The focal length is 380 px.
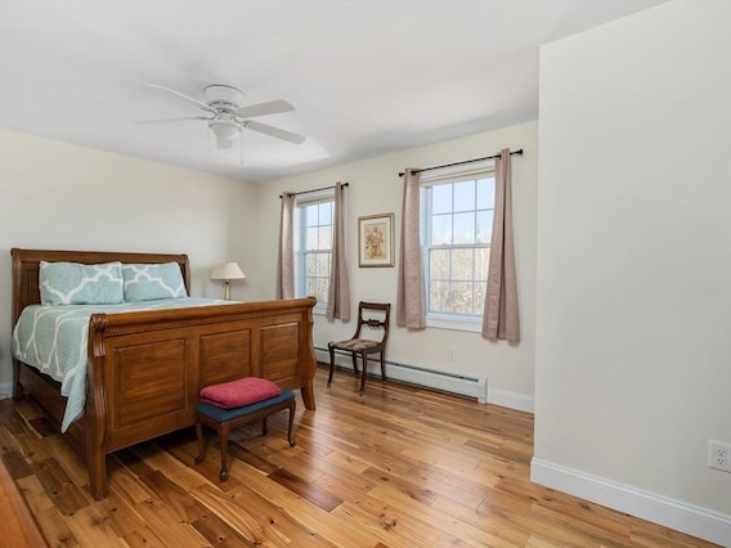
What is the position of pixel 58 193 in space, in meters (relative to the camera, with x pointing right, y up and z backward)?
(-3.05, 0.80, -3.63)

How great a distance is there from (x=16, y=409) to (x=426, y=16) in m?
4.14

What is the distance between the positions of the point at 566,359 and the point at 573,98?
4.58 ft

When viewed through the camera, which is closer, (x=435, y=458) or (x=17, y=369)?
(x=435, y=458)

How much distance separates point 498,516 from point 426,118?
280 centimetres

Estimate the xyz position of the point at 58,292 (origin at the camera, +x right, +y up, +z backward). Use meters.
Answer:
(-2.69, -0.16, -3.20)

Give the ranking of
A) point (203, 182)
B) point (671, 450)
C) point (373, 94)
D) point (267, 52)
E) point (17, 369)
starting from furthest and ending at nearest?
point (203, 182) → point (17, 369) → point (373, 94) → point (267, 52) → point (671, 450)

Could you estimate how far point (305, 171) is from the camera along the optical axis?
4.83 m

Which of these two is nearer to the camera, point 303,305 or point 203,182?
point 303,305

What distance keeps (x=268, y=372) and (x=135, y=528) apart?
134 cm

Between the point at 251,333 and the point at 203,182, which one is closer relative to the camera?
the point at 251,333

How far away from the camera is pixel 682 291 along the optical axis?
1798 mm

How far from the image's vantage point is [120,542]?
159cm

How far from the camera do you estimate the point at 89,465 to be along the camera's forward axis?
1921 mm

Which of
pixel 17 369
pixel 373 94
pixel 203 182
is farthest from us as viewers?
pixel 203 182

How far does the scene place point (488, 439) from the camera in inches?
106

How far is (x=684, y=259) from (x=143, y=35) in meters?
2.92

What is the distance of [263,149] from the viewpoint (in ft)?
12.9

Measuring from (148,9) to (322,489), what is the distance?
2588mm

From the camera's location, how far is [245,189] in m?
5.32

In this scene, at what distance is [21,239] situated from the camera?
3412 millimetres

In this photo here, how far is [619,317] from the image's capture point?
1.94 metres

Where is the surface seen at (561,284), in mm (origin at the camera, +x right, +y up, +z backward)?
(1060, -59, -2082)
